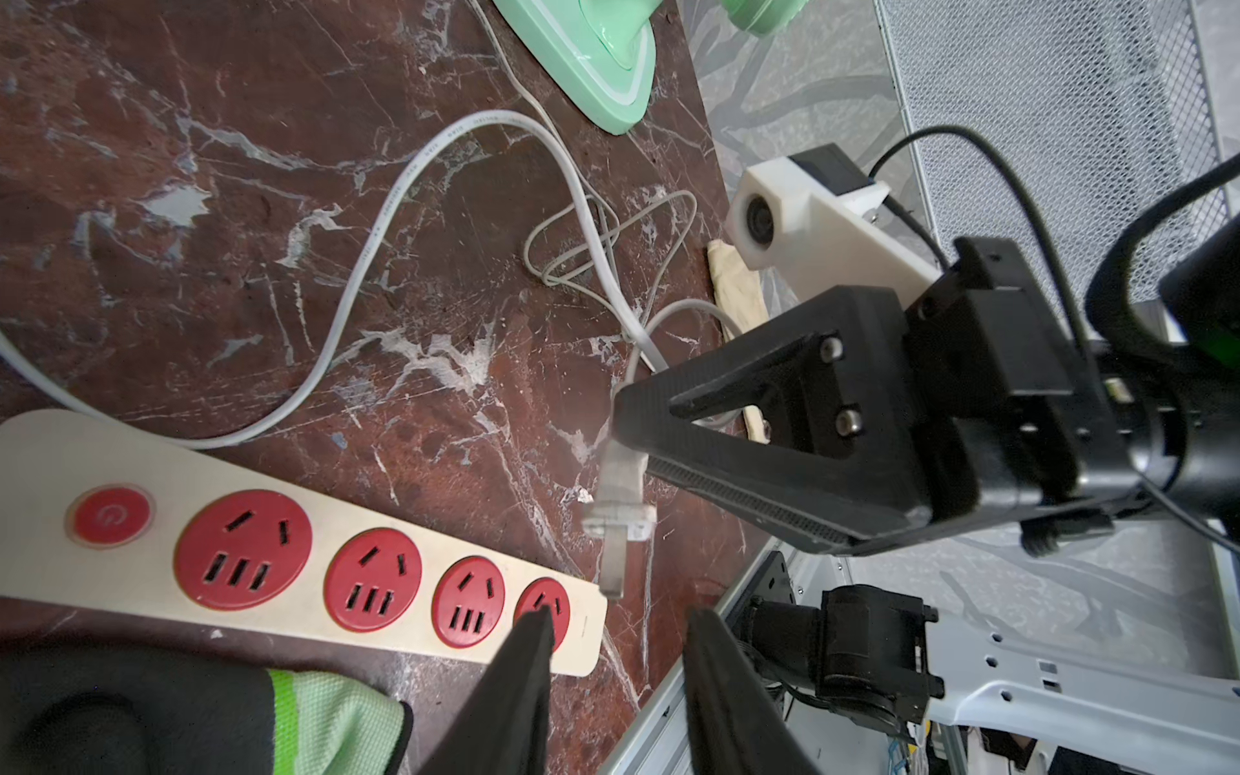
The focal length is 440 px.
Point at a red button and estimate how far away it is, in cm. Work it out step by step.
Position in the image: (107, 517)
Endpoints: (107, 486), (113, 546)
Span in the image = sqrt((113 - 107)^2 + (546 - 486)^2) = 60 px
Actual span ≈ 1.7 cm
Depth = focal length * actual span / span in the image = 440 * 1.7 / 60 = 12.5 cm
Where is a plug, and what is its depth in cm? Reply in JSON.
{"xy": [620, 517], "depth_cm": 11.6}
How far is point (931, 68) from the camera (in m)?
0.487
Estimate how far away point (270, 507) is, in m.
0.155
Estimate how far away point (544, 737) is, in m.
0.088
